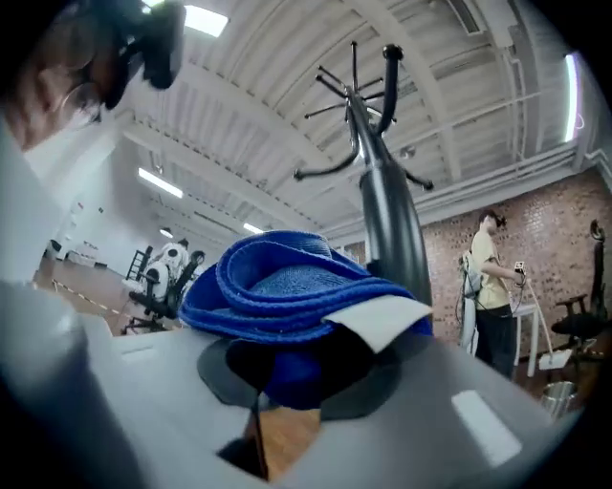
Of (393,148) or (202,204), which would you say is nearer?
(393,148)

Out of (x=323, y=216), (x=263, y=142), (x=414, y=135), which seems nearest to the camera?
(x=414, y=135)

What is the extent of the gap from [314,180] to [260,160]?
963mm

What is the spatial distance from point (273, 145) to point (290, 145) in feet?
1.572

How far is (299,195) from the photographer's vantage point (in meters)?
2.770

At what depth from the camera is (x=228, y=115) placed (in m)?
1.446

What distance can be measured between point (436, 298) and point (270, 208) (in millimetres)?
3194

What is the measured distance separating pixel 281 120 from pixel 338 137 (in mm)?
744

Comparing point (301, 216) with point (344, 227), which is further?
point (301, 216)

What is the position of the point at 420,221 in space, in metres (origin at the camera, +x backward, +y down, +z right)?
(-2.005, -0.334, 1.882)

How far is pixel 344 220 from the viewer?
10.680ft

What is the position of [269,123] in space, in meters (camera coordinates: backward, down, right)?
(-1.382, -1.373, -0.427)

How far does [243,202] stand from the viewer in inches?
129.13

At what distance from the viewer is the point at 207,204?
11.665 ft

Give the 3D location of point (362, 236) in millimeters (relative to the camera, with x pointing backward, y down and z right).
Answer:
(-2826, -101, 1161)

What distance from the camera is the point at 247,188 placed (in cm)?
260.4

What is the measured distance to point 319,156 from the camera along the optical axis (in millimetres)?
1818

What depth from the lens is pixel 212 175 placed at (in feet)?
7.279

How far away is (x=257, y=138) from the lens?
5.848 feet

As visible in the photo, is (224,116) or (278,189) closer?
(224,116)

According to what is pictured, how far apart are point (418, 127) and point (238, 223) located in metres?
4.516

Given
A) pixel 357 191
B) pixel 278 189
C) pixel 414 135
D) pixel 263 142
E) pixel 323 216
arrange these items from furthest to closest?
pixel 323 216 → pixel 278 189 → pixel 357 191 → pixel 263 142 → pixel 414 135

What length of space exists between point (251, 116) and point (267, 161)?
0.890 metres
